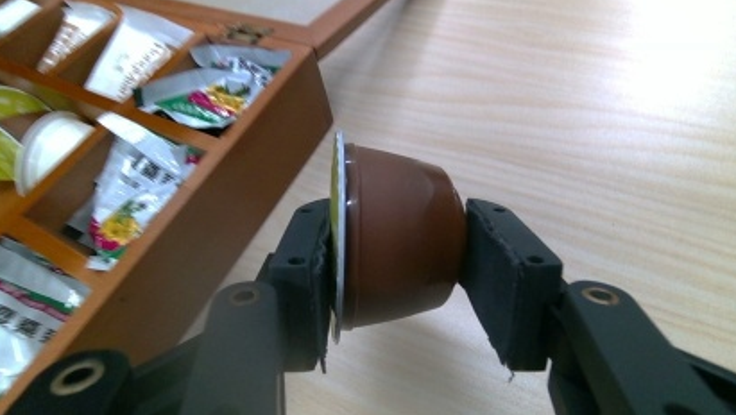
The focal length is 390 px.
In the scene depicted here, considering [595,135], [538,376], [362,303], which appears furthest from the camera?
[595,135]

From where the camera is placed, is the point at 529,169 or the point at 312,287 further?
the point at 529,169

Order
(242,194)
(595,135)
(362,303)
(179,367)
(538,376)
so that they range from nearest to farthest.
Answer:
(179,367) < (362,303) < (538,376) < (242,194) < (595,135)

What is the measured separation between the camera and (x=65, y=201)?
16.7 centimetres

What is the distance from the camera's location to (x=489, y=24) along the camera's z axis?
0.254 m

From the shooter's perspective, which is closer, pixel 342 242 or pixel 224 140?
pixel 342 242

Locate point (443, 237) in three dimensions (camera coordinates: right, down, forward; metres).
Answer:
(0.018, 0.007, 0.093)

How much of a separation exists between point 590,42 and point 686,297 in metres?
0.157

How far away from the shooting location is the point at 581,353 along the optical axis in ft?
0.205

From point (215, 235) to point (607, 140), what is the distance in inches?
7.66

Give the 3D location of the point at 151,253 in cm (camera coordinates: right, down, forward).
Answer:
(-7.8, 1.7, 13.9)

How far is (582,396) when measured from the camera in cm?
6.6

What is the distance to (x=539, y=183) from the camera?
18.9 cm

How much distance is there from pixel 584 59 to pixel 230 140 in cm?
20.3

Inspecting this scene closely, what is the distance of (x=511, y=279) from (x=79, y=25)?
0.298 m

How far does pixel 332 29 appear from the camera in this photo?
197 millimetres

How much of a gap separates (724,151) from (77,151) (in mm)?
296

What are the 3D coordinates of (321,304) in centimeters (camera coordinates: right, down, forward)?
(-1.0, 2.0, 8.0)

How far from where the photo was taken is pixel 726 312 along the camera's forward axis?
0.488 feet

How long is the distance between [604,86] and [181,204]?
22.1 centimetres

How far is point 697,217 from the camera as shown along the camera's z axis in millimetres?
169

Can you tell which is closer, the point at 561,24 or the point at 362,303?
the point at 362,303

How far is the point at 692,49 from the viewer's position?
0.217m
